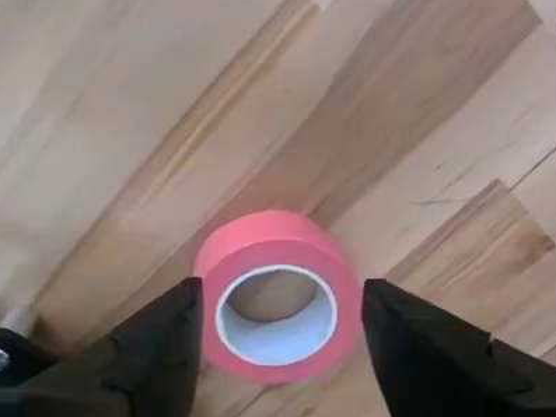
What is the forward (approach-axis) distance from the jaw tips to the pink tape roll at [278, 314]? 7 cm
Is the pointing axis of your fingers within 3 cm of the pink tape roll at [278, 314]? no
